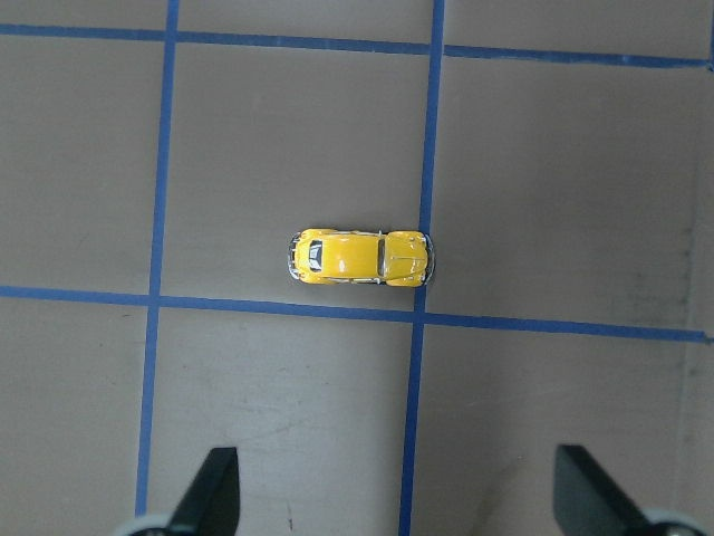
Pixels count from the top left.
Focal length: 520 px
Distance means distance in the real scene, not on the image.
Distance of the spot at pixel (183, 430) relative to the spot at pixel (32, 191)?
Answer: 26.1 cm.
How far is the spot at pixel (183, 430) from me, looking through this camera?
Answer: 47.3 cm.
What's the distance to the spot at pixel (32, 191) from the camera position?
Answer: 47.7 cm.
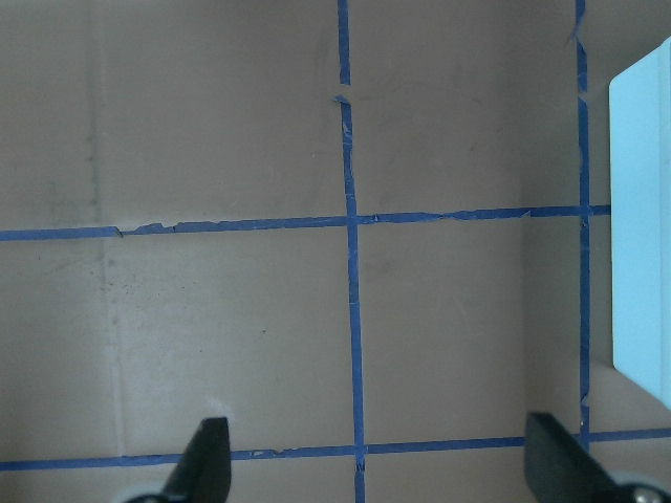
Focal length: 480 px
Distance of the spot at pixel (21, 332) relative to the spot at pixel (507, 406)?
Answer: 50.8 cm.
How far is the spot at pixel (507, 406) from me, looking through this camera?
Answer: 50.9 cm.
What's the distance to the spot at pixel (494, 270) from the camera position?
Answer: 49.7 cm.
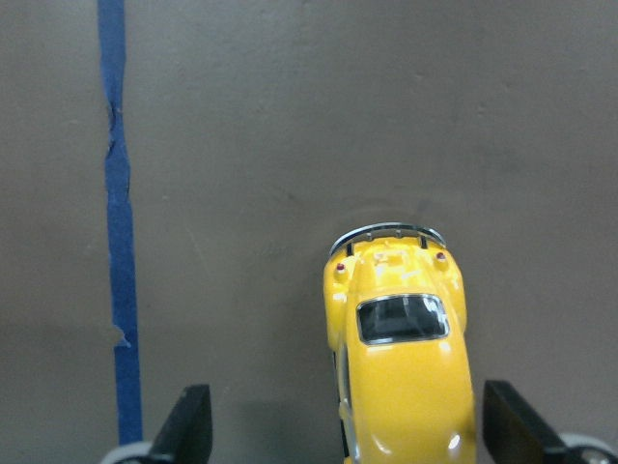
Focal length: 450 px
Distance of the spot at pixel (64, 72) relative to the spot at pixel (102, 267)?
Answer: 7.6 cm.
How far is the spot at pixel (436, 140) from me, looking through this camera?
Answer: 16.4 cm.
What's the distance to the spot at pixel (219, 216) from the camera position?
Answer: 17.0 cm.
